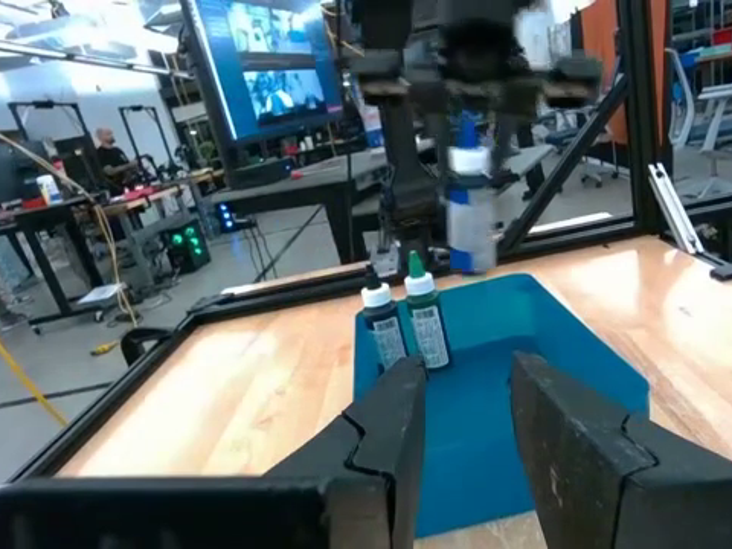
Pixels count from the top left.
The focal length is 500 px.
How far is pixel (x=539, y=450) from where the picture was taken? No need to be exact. 8 centimeters.
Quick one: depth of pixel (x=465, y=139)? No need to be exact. Pixel (x=465, y=139) sits about 36 centimeters away.
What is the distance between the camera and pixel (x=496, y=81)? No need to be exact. Its depth is about 34 centimeters.
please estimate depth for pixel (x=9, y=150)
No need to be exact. 365 centimeters.
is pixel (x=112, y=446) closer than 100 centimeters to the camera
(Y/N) Y
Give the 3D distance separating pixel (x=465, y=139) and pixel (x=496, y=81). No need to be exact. The distance is about 4 centimeters.
